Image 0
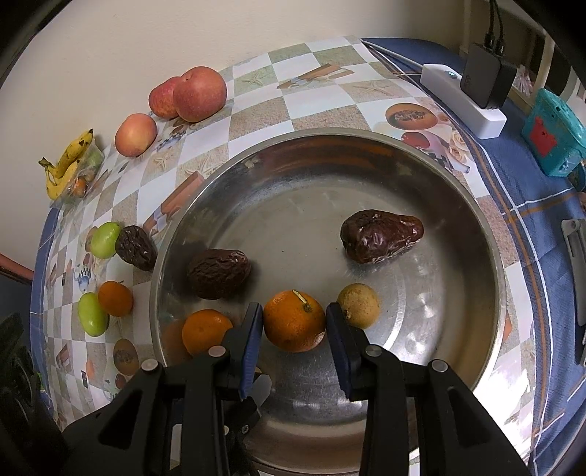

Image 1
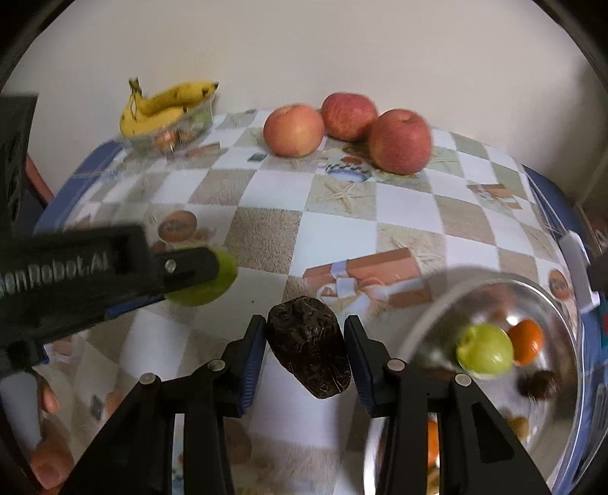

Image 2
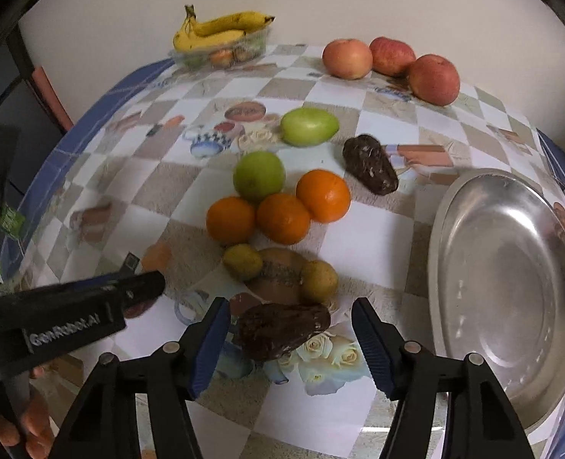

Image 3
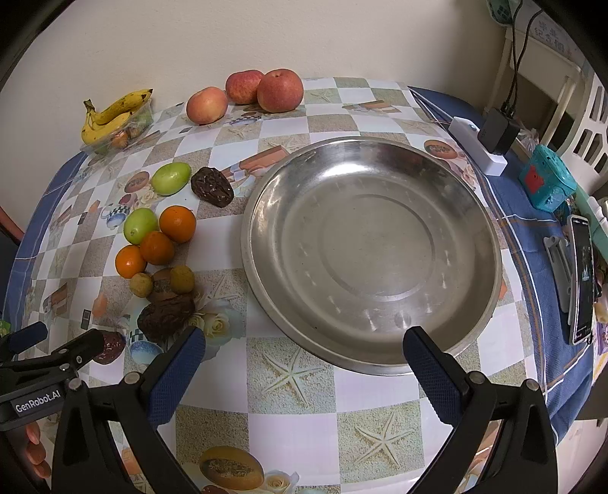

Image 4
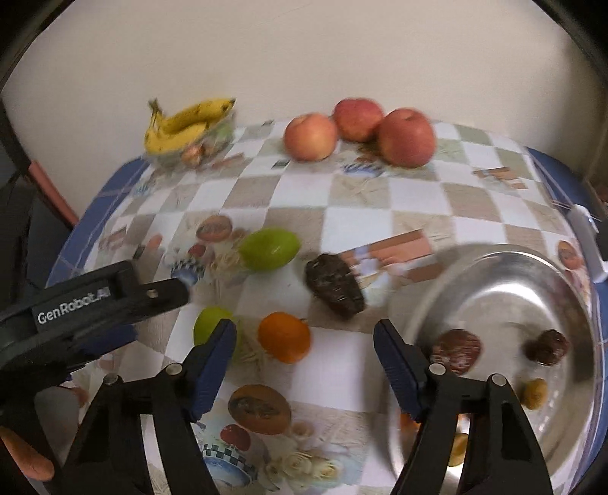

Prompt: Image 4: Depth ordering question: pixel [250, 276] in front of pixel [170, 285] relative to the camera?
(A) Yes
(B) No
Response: (B)

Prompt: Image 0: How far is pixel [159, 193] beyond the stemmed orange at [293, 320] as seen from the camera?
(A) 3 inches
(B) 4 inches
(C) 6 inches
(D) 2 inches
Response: (B)

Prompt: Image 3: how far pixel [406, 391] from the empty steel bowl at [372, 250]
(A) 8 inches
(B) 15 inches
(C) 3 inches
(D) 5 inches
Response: (D)

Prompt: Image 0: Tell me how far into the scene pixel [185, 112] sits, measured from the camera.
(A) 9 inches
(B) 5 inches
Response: (A)

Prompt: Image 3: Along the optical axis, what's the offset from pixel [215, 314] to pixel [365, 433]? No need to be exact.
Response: -2 inches.

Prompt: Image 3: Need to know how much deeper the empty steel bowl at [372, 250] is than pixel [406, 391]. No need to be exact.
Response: 2 inches.

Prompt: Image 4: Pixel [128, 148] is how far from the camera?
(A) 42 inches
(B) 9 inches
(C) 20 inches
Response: (C)

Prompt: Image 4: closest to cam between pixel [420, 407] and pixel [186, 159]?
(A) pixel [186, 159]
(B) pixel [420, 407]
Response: (B)

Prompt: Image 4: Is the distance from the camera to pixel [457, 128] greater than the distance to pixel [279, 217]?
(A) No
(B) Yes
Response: (B)

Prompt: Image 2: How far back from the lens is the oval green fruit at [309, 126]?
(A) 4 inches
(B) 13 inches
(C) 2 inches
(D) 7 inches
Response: (D)

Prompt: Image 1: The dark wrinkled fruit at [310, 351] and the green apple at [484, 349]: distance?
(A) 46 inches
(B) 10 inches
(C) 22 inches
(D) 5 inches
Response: (D)

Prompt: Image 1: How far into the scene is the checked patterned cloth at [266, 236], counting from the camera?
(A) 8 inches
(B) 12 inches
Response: (A)

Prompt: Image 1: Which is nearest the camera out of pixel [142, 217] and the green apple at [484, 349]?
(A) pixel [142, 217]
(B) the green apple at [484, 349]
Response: (B)

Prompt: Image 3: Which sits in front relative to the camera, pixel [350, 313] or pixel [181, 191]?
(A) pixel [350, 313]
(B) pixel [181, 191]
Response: (A)

